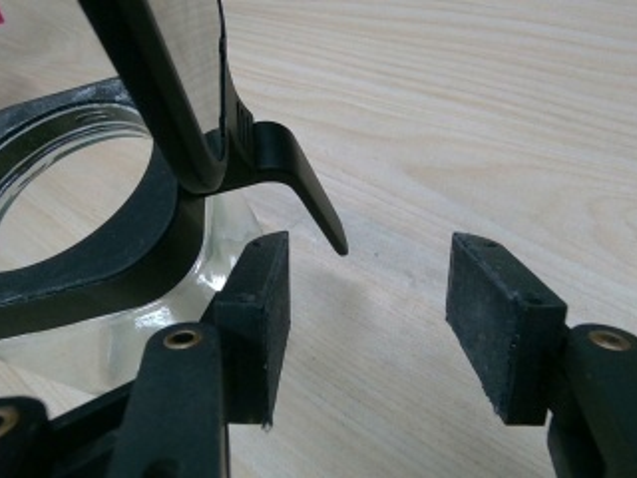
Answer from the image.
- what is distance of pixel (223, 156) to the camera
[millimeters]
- 91 millimeters
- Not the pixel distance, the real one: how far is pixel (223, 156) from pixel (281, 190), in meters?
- 0.114 meters
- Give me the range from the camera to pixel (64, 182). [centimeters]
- 24.0 centimeters
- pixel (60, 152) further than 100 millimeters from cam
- Yes
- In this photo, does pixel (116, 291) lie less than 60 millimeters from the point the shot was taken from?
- No
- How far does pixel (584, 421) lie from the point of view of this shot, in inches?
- 2.4 inches
